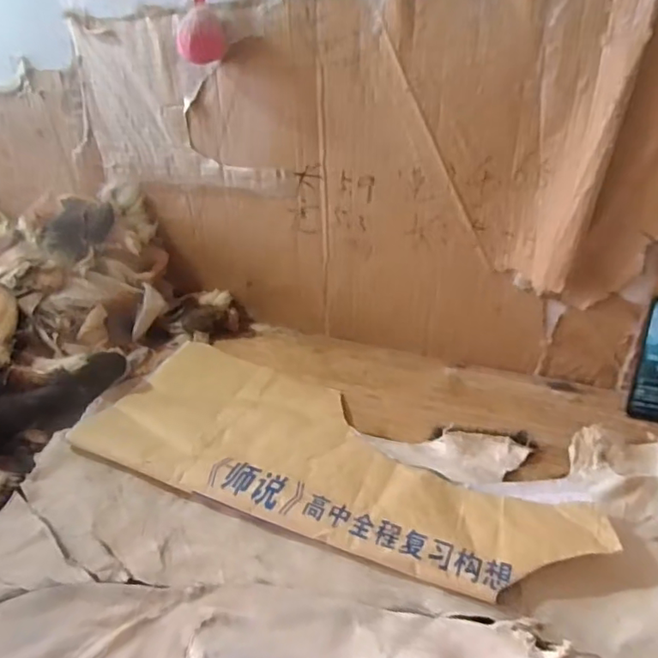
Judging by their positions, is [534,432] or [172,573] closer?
[172,573]

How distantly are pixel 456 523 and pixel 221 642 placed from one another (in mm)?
264

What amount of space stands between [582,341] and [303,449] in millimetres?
424

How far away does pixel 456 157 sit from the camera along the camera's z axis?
752 millimetres

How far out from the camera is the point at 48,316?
32.20 inches

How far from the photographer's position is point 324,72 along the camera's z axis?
748mm

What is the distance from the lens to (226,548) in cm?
58.6

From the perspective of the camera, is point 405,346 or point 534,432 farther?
point 405,346

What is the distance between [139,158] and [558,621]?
844mm

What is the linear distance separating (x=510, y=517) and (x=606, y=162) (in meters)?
0.412

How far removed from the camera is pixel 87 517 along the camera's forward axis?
591mm

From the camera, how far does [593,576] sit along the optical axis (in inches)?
22.36

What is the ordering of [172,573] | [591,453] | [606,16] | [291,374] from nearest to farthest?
[172,573], [606,16], [591,453], [291,374]

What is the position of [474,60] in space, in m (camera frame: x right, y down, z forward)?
(0.169, -0.319, 0.687)

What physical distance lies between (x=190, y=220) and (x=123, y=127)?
0.608 ft

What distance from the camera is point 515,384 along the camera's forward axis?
33.34 inches

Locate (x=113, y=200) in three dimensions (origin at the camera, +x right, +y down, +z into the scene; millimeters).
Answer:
(-379, -225, 929)

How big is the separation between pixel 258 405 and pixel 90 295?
1.145 feet

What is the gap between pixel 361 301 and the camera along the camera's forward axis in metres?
0.911

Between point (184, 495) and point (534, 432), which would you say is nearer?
point (184, 495)

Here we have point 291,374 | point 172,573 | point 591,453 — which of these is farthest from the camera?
point 291,374

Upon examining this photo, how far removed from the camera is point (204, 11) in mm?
715

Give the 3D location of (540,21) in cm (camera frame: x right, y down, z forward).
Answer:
(22.9, -34.1, 64.9)
